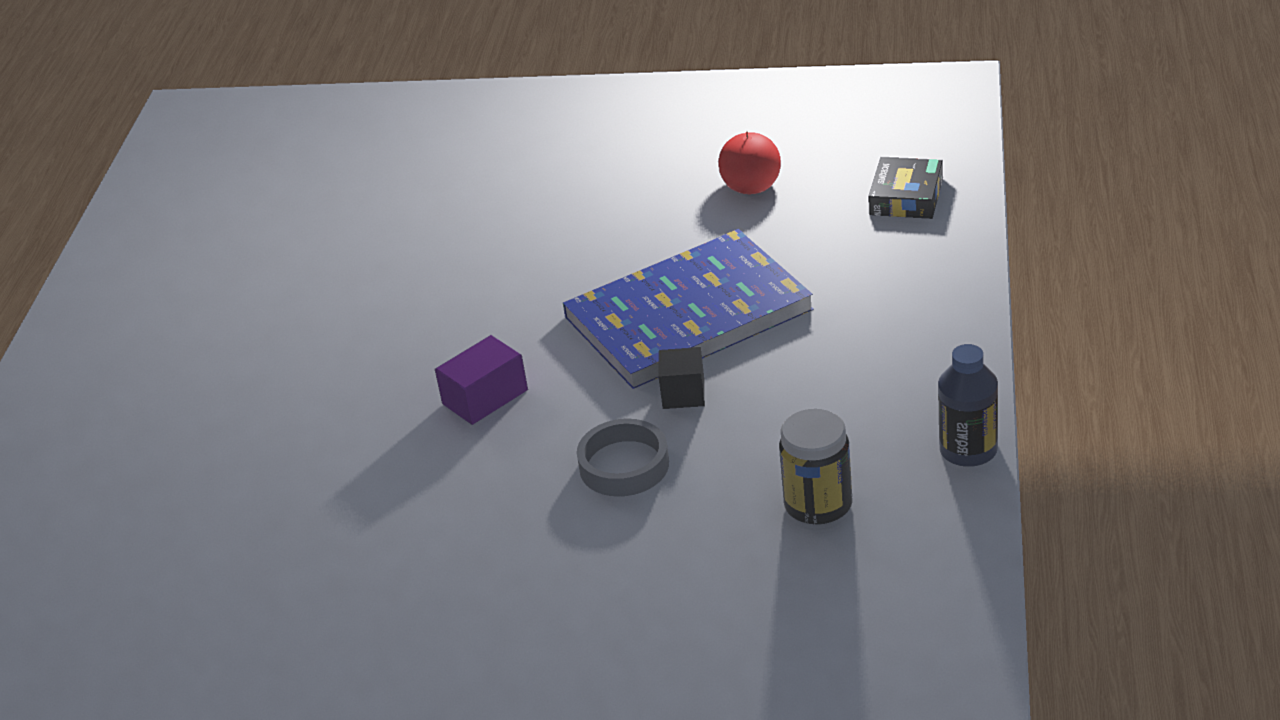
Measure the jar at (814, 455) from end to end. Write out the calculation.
Actual size ≈ 11.2 cm
Edges: (812, 409), (818, 523)
Apparent size = √((818 − 812)² + (523 − 409)²) = 114 px
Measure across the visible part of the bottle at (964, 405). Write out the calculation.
Actual size ≈ 5.7 cm
Edges: (938, 405), (997, 405)
Apparent size = 997 − 938 = 59 px
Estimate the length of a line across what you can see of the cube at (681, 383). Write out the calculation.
Actual size ≈ 6.2 cm
Edges: (679, 348), (683, 407)
Apparent size = √((683 − 679)² + (407 − 348)²) = 59 px
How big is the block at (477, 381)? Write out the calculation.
Actual size ≈ 10.0 cm
Edges: (442, 403), (521, 354)
Apparent size = √((521 − 442)² + (403 − 354)²) = 93 px
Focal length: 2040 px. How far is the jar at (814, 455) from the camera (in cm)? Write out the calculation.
Distance = focal length × actual size ÷ apparent size = 2040 × 11.2 ÷ 114 = 200.4 cm
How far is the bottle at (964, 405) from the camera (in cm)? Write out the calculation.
Distance = focal length × actual size ÷ apparent size = 2040 × 5.7 ÷ 59 = 197.1 cm
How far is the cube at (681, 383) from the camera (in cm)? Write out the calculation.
Distance = focal length × actual size ÷ apparent size = 2040 × 6.2 ÷ 59 = 214.4 cm
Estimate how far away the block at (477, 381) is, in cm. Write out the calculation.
Distance = focal length × actual size ÷ apparent size = 2040 × 10.0 ÷ 93 = 219.4 cm
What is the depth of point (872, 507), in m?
1.99
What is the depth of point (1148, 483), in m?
3.18
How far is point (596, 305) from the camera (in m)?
2.25
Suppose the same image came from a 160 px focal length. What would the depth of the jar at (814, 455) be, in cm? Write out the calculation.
Distance = focal length × actual size ÷ apparent size = 160 × 11.2 ÷ 114 = 15.7 cm
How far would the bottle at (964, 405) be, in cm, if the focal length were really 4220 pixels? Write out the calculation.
Distance = focal length × actual size ÷ apparent size = 4220 × 5.7 ÷ 59 = 407.7 cm
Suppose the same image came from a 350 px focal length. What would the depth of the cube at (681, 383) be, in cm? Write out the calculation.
Distance = focal length × actual size ÷ apparent size = 350 × 6.2 ÷ 59 = 36.8 cm
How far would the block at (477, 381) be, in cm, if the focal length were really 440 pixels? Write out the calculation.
Distance = focal length × actual size ÷ apparent size = 440 × 10.0 ÷ 93 = 47.3 cm
